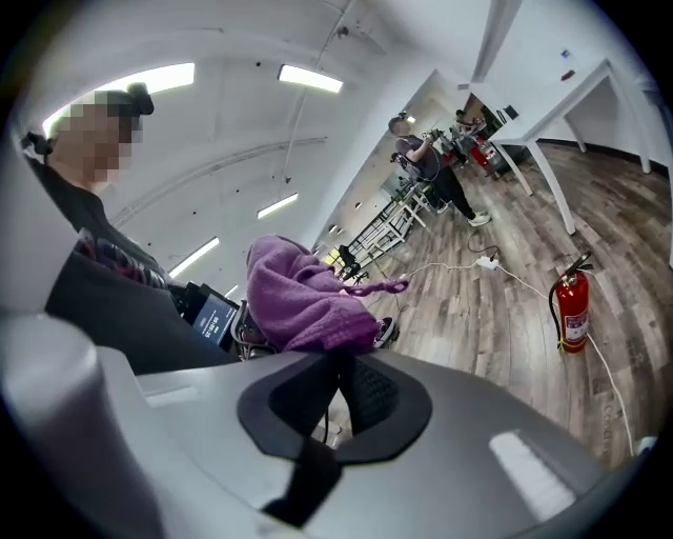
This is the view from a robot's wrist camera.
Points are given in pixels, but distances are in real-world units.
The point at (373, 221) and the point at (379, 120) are 2.52 m apart.
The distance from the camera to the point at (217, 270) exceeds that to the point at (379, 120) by 1.97 m.
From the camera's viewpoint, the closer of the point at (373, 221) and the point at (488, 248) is the point at (488, 248).
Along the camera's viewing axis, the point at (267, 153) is 2.48 m out.
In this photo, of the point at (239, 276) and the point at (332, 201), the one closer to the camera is the point at (332, 201).
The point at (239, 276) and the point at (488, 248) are 6.79 m apart.
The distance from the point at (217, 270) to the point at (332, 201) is 4.41 m.
